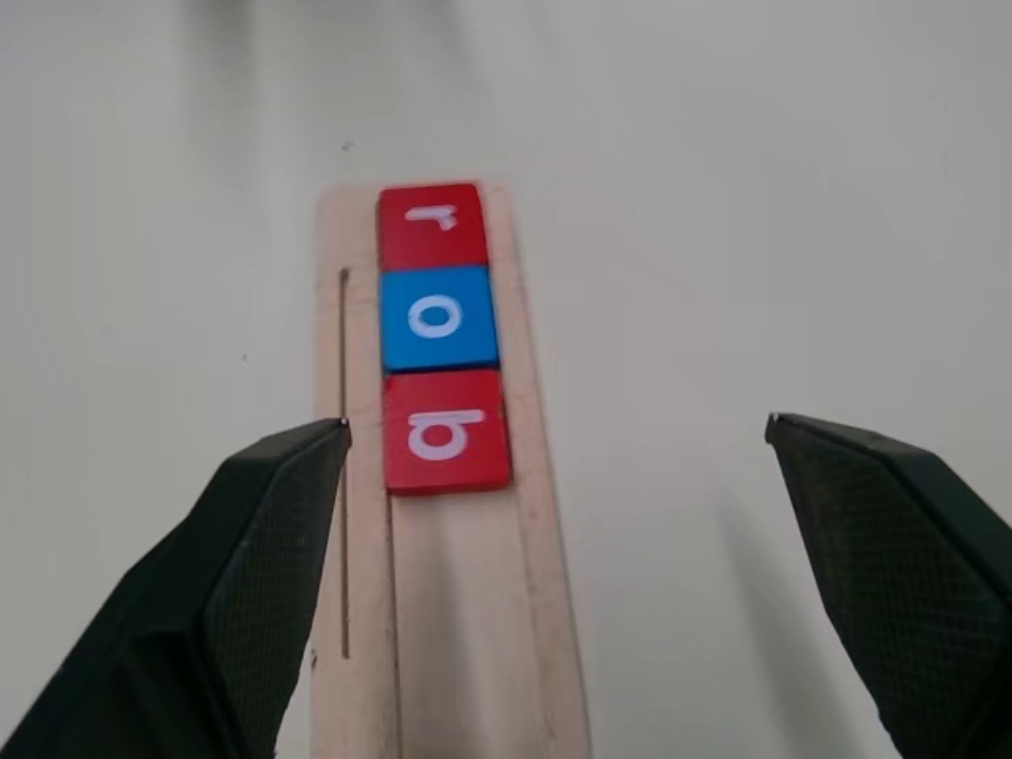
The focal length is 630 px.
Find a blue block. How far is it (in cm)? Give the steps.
Position in the image: (437, 320)
Edges: (381, 321), (493, 315)
Size in the image = √((493 − 381)² + (321 − 315)²) = 112 px
Physical size ≈ 3.1 cm
Depth = focal length × physical size / size in the image = 630 × 3.1 / 112 = 17.4 cm
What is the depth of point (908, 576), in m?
0.070
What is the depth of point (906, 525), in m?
0.070
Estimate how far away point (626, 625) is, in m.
0.150
